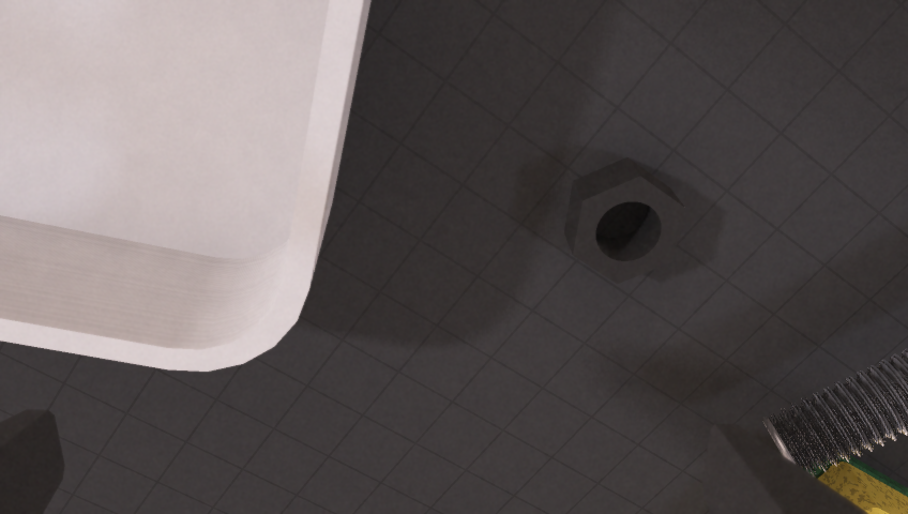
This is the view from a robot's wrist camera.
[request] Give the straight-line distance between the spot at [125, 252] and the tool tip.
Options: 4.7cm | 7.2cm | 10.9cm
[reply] 10.9cm
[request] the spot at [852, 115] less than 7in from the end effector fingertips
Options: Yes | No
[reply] Yes
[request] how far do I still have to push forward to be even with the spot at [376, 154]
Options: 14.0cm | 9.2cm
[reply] 9.2cm
